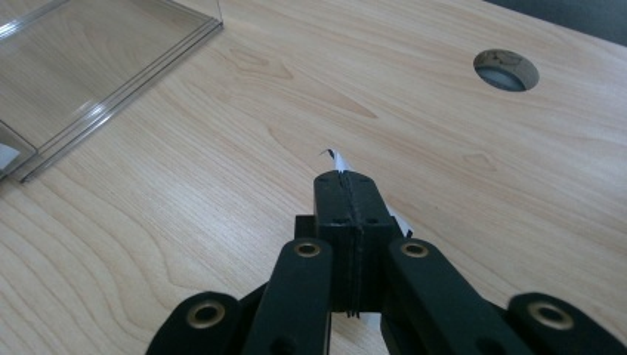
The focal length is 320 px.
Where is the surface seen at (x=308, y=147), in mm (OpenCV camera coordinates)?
(-3, -20, 212)

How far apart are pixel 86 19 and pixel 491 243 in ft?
1.19

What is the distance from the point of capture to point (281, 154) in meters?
0.21

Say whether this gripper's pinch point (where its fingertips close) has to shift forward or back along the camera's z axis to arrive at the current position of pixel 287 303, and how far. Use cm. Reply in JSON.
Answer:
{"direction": "back", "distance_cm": 5.6}

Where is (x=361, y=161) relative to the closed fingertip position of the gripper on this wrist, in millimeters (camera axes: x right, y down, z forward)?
(22, -16, 94)

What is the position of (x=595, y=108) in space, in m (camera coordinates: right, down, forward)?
(0.205, -0.050, 0.232)

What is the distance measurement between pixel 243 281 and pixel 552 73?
0.28 m

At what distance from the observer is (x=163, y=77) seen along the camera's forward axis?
24.5cm

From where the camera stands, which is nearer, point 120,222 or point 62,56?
point 120,222

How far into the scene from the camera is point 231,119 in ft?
0.73

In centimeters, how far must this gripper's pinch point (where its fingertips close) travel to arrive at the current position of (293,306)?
6.0

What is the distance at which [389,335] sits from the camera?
72 mm

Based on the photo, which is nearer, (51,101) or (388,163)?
(388,163)

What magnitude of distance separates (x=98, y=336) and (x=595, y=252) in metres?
0.26

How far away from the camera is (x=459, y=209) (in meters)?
0.19

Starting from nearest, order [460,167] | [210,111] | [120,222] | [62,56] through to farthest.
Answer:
[120,222], [460,167], [210,111], [62,56]

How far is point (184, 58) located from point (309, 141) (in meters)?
0.13

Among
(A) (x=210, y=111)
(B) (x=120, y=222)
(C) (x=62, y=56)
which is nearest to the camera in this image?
(B) (x=120, y=222)

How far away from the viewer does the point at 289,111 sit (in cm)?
22.8

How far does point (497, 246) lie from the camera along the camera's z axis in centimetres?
17.8

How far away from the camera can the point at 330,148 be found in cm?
21.2

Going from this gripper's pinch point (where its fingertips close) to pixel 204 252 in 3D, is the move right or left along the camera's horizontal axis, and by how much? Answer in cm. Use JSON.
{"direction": "left", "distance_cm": 6.8}

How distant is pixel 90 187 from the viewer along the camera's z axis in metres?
0.20

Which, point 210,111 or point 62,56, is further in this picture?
point 62,56

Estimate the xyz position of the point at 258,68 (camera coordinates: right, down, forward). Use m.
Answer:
(-0.043, -0.085, 0.251)

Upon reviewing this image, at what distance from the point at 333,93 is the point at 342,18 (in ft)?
0.31

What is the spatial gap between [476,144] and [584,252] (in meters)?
0.09
